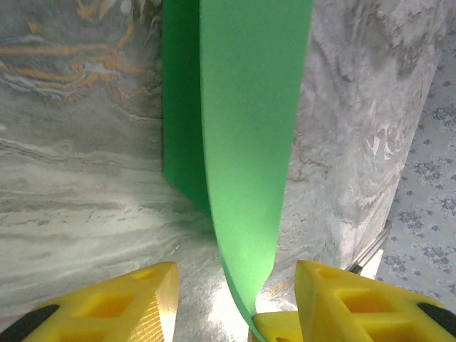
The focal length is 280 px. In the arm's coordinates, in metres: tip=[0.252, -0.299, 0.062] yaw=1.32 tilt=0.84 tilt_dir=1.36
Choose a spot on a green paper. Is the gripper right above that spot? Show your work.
Green paper: pixel (254, 39)
Where the gripper would land: (151, 220)
Error right in the image ≈ 0.061 m
Error up in the image ≈ 0.072 m
Image right, in the arm's axes = (cos(yaw), sin(yaw)) = (cos(1.32), sin(1.32)) = (0.248, 0.969)
Image up, in the arm's axes = (-sin(yaw), cos(yaw)) = (-0.969, 0.248)
Move = error right × image right + error up × image up = 0.061 × (0.248, 0.969) + 0.072 × (-0.969, 0.248) = (-0.055, 0.077) m
New position = tip + move = (0.252, -0.299) + (-0.055, 0.077) = (0.197, -0.222) m
Distance to move = √((-0.055)² + 0.077²) = 0.095 m
Lined up (within 0.02 m)? 0.095 ≥ 0.02, so no
